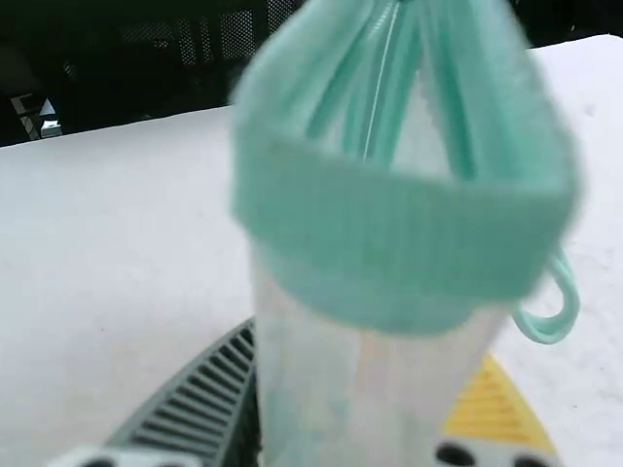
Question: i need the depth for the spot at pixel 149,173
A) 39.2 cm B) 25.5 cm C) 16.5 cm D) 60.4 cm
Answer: A)

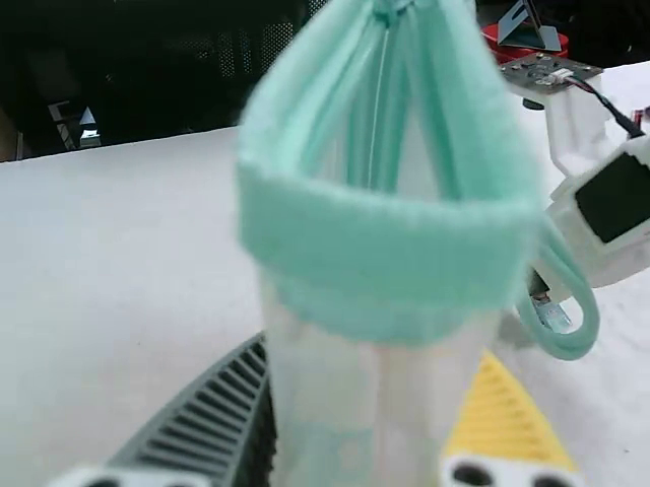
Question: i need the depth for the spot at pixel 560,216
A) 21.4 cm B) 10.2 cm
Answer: A)

